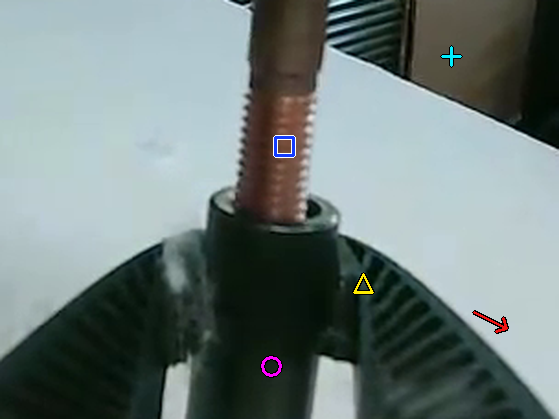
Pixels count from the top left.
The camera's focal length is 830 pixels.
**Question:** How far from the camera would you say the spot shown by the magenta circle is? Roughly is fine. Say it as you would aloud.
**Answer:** Thirteen centimetres.

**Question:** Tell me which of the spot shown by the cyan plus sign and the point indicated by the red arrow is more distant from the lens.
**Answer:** The spot shown by the cyan plus sign.

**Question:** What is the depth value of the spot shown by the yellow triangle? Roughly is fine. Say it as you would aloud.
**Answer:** Twelve centimetres.

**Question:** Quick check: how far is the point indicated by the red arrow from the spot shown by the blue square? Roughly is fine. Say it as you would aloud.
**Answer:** Twenty-five centimetres.

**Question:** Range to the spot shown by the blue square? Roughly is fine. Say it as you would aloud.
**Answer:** Twelve centimetres.

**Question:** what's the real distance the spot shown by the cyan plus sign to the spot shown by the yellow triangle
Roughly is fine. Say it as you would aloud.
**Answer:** One hundred seventy-three centimetres.

